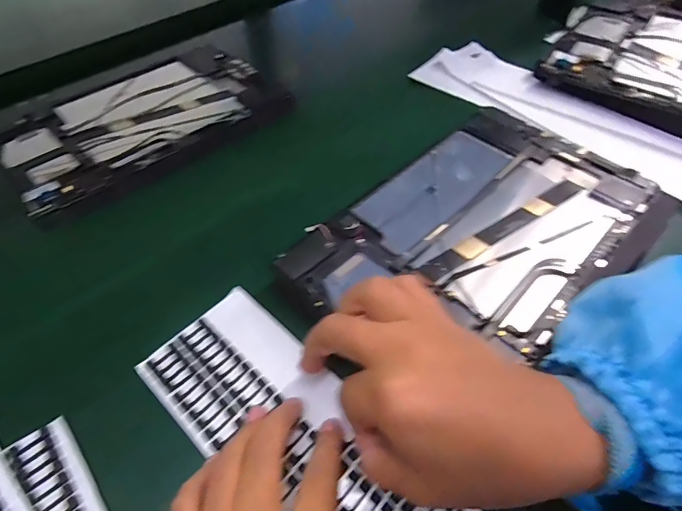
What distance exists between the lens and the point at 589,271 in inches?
9.65

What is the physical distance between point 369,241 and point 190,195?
0.540 feet

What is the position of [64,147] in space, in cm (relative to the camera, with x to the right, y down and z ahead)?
(-23.6, -9.2, 36.7)

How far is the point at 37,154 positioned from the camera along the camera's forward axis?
0.362 meters

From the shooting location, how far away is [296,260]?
256 mm

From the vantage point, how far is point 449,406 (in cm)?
15.1

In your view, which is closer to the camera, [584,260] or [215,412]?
[215,412]

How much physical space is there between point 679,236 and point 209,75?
1.477 ft

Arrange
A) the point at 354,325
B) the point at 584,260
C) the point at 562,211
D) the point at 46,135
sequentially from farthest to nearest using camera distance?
the point at 46,135, the point at 562,211, the point at 584,260, the point at 354,325

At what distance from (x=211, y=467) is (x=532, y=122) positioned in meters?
0.369

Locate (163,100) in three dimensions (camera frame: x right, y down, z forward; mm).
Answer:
(-170, -150, 410)

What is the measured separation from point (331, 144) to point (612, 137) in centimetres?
25.3

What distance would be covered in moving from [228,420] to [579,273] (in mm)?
218

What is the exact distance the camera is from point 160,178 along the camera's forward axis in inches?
13.56

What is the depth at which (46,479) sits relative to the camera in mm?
208

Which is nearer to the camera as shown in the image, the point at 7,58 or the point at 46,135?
the point at 46,135

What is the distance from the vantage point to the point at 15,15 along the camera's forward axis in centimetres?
139.7

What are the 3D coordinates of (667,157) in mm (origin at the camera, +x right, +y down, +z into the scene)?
(283, -85, 348)

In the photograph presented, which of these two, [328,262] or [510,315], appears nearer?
[510,315]

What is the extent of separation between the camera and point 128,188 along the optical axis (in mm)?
337

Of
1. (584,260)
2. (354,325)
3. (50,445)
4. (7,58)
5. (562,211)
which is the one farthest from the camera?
(7,58)

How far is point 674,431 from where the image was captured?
140 mm

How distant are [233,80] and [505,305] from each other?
348 millimetres
